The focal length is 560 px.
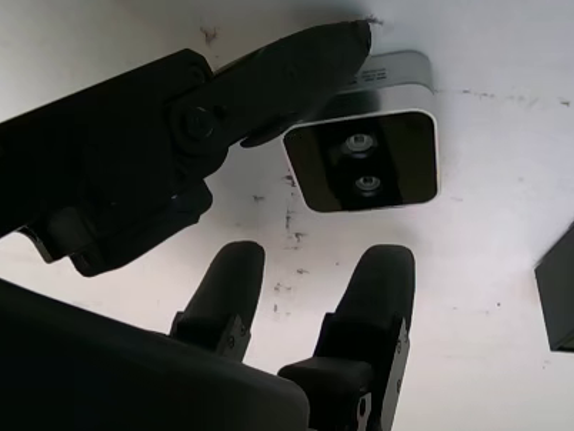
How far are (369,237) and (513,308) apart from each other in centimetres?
9.2

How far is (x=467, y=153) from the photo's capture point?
0.627 ft

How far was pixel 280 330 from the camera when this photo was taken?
1.035 feet

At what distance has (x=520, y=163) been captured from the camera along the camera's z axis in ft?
0.63

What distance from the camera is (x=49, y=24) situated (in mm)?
156

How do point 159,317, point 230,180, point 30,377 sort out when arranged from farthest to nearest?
point 159,317, point 230,180, point 30,377

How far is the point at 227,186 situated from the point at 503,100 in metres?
0.10

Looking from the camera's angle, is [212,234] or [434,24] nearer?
[434,24]

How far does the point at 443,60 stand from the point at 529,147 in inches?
1.93

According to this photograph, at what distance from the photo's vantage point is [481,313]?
0.28 meters

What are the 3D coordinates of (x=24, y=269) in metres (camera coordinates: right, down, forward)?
(-0.125, 0.026, 0.261)

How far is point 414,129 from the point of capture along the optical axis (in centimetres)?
14.8

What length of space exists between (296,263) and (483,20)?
13.9 centimetres

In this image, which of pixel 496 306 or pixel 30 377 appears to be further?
pixel 496 306

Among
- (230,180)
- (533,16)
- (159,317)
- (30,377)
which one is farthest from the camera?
(159,317)

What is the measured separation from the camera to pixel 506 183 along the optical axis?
0.660ft

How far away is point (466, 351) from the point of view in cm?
31.8

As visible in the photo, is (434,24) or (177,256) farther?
(177,256)

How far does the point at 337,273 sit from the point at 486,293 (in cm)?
7.1

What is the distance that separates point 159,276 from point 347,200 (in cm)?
13.2

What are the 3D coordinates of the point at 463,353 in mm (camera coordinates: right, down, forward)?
(101, 79, 321)

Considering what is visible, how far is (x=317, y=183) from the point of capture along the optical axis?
0.17m

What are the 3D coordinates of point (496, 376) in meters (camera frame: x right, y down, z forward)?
(0.129, 0.099, 0.345)
